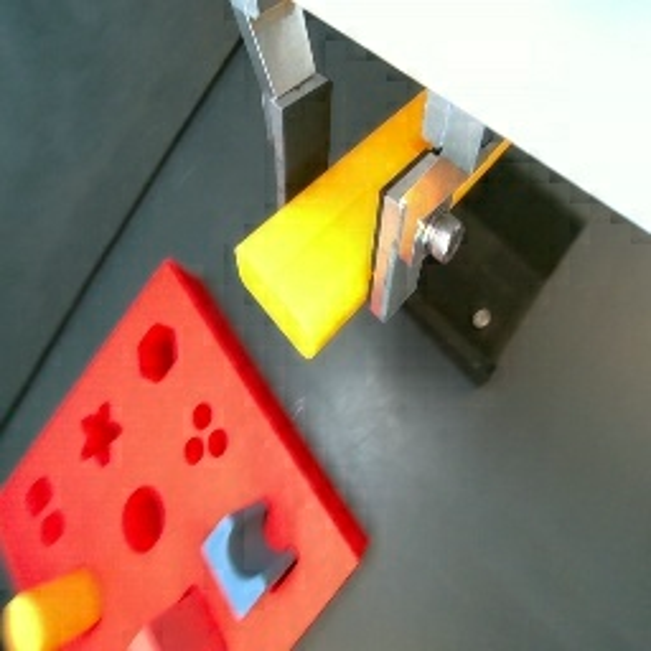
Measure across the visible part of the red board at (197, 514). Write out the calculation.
True size ≈ 24.5 cm
Edge pixels: (62, 408), (320, 611)
Apparent size = √((320 - 62)² + (611 - 408)²) = 328 px
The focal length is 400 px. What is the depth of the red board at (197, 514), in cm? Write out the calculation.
Distance from the camera = focal length × true size / apparent size = 400 × 24.5 / 328 = 29.9 cm
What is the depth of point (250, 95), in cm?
38.4
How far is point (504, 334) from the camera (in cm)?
28.9
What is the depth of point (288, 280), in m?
0.134
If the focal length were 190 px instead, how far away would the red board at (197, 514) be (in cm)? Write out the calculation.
Distance from the camera = focal length × true size / apparent size = 190 × 24.5 / 328 = 14.2 cm
